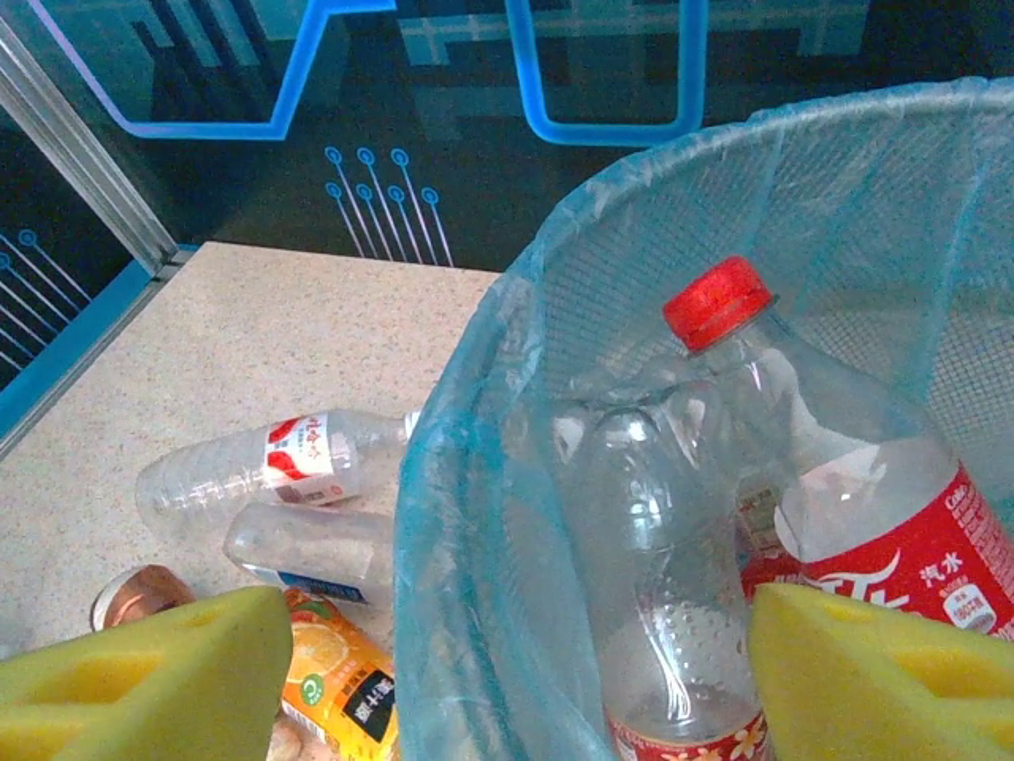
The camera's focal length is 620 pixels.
How long is the red cap, as best you can tell?
3 cm
Which one is less deep in the scene, the red cap or the bin?
the red cap
How much jaw opening does the red cap require?
2 cm
